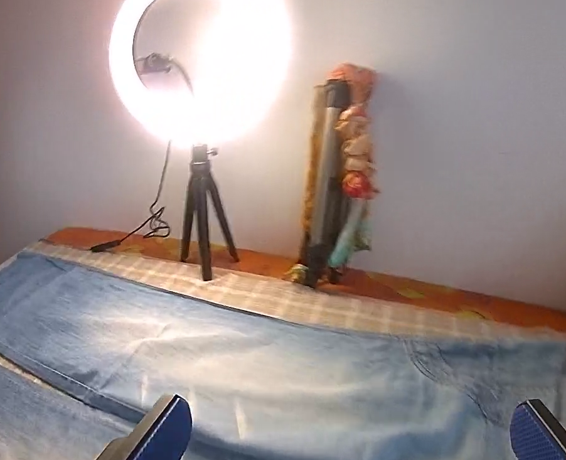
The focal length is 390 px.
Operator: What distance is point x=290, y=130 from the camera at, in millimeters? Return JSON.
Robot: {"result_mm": 601}
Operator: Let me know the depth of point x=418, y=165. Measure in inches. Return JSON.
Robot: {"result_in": 21.9}
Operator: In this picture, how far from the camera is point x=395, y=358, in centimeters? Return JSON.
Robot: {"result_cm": 43.6}
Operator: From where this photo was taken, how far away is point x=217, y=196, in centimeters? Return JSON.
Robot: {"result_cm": 64.2}
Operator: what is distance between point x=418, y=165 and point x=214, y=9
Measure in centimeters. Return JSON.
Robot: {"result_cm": 38.2}
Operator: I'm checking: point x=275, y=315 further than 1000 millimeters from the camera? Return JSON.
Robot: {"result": false}
